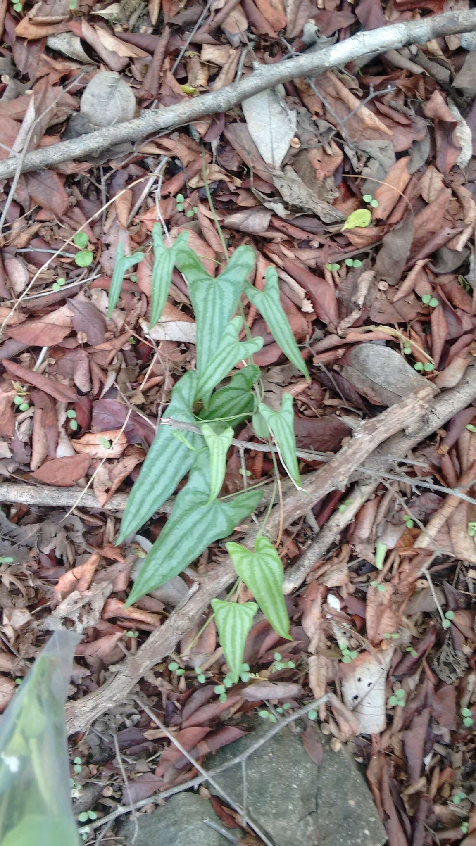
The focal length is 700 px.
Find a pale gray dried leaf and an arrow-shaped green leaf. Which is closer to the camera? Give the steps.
Pale gray dried leaf: pixel (381, 374), depth ≈ 55.5 cm
Arrow-shaped green leaf: pixel (164, 460), depth ≈ 48.7 cm
Comparison: 48.7 < 55.5
Answer: arrow-shaped green leaf
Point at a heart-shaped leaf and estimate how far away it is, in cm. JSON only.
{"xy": [234, 629], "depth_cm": 42.5}
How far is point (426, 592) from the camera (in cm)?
57.7
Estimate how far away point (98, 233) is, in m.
0.573
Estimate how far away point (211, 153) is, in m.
0.575
